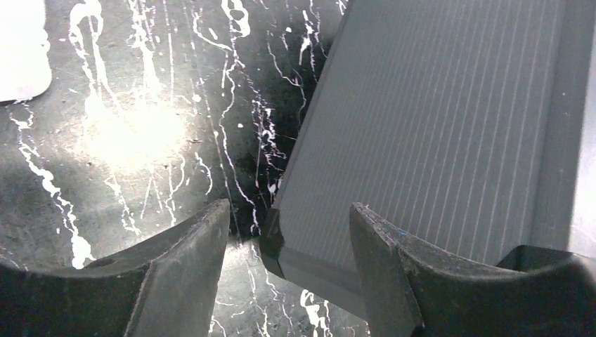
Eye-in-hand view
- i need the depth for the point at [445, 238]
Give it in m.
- 0.166 m
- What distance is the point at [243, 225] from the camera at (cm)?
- 29.9 cm
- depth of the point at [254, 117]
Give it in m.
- 0.304 m
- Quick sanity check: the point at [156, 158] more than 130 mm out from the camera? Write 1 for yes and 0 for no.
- 1
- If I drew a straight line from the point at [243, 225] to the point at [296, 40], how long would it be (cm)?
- 20.7 cm
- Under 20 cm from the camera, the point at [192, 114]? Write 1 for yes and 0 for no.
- 0
